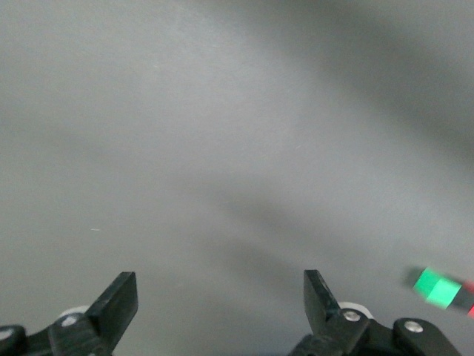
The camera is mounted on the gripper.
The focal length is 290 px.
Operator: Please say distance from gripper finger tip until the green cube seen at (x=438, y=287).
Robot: Around 0.426 meters.
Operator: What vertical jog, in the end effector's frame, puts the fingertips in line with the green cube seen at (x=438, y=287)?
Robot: Down by 0.123 meters.
